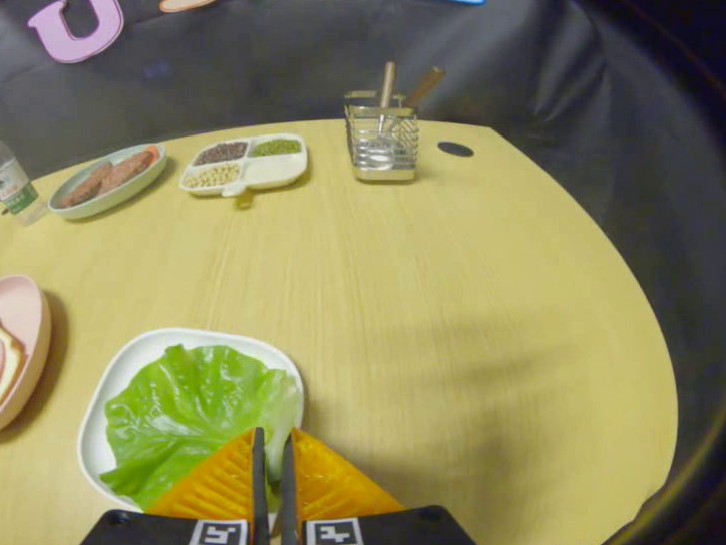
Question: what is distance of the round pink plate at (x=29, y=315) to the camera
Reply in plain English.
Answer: The distance from the camera to the round pink plate at (x=29, y=315) is 196 millimetres.

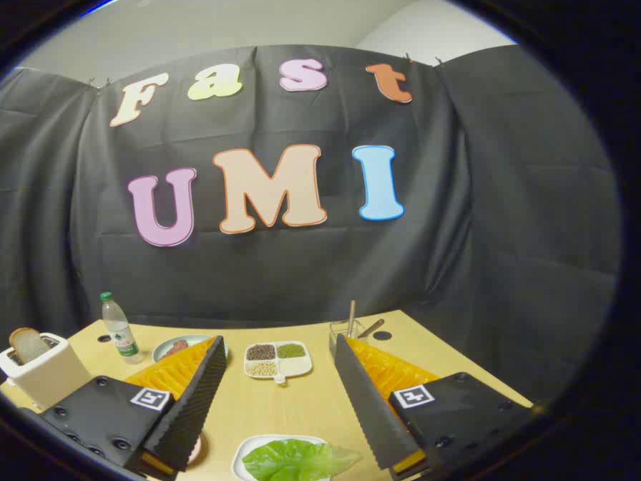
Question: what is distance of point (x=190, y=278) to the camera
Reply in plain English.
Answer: The distance from the camera to point (x=190, y=278) is 759 millimetres.

